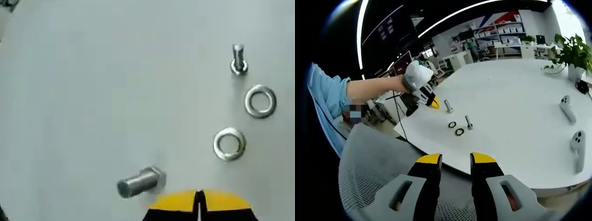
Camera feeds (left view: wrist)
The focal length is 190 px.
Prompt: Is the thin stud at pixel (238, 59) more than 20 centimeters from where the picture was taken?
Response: no

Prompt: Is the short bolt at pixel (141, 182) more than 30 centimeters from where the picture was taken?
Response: no

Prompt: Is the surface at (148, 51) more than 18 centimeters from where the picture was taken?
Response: yes

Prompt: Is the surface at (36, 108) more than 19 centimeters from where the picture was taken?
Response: yes

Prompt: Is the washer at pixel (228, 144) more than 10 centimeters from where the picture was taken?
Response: yes

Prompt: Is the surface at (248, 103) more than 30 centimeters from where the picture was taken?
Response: no

